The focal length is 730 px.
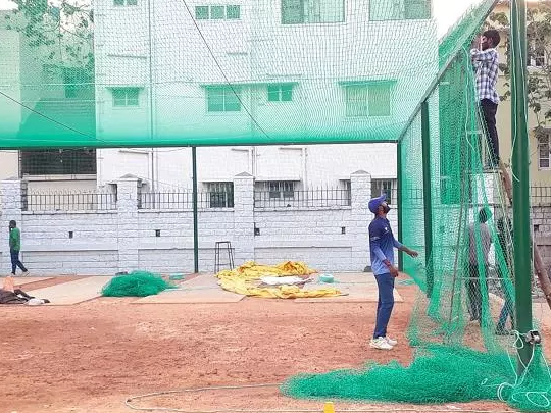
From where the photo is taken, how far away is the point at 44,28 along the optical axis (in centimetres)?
820

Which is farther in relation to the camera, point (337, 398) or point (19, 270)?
point (19, 270)

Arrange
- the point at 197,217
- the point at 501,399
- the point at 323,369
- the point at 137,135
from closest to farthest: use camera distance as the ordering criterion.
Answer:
the point at 501,399 → the point at 323,369 → the point at 137,135 → the point at 197,217

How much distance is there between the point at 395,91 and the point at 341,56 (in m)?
1.79

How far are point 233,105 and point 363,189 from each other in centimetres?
690

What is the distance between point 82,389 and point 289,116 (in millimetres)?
6941

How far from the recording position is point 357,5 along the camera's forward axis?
25.4 ft

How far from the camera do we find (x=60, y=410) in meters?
5.12

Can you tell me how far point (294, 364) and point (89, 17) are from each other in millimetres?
4417

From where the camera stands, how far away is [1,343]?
7956 millimetres

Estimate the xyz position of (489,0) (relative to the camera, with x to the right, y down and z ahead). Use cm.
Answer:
(194, -187, 659)

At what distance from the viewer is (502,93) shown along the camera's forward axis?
65.4 ft

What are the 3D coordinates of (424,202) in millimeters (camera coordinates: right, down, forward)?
(2175, -60, 10602)

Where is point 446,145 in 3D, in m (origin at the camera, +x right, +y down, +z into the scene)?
(1.96, -0.70, 8.35)

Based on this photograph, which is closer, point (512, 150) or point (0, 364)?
point (512, 150)

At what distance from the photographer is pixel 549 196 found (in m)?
16.0

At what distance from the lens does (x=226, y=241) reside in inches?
683

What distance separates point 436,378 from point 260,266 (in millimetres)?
11099

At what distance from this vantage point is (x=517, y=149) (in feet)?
18.1

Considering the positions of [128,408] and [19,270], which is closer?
[128,408]

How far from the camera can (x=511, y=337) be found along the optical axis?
5.69m

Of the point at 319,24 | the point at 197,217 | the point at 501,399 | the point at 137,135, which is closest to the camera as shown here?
the point at 501,399

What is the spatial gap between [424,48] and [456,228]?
8.38ft
